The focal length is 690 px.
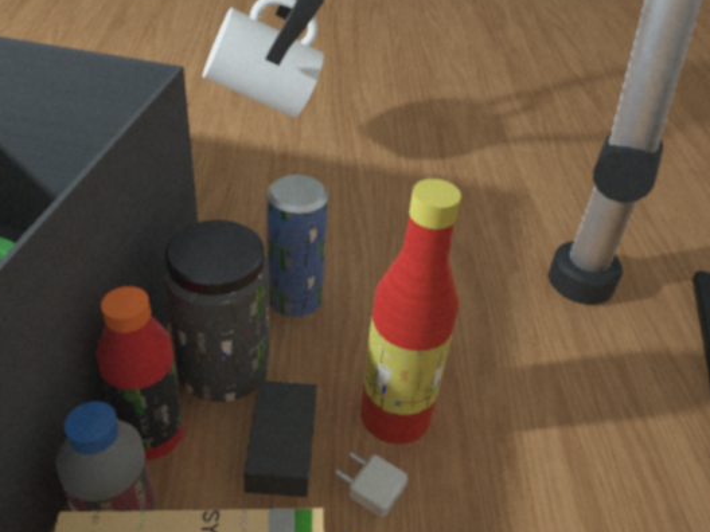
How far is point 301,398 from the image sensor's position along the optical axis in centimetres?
55.5

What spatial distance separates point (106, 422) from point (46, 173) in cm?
33.2

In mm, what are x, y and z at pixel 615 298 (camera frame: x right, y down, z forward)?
(267, 34, 712)

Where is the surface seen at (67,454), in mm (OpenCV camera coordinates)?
(-179, 117, 429)

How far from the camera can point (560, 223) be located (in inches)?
31.48

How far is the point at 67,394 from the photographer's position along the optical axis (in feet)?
1.551

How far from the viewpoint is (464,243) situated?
759 millimetres

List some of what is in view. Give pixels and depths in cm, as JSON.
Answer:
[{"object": "bottle", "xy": [140, 371], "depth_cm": 46.8}, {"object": "charger", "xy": [375, 484], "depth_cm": 51.8}]

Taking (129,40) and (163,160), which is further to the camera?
(129,40)

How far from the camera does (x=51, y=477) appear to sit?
474mm

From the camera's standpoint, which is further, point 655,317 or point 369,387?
point 655,317

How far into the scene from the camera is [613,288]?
691mm

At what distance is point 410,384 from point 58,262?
258 mm

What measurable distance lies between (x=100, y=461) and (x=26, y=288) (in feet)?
0.383

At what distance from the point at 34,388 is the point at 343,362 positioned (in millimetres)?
272

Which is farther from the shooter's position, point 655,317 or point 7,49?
point 655,317

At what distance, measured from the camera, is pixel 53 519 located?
0.489 meters

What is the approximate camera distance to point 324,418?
1.892 ft
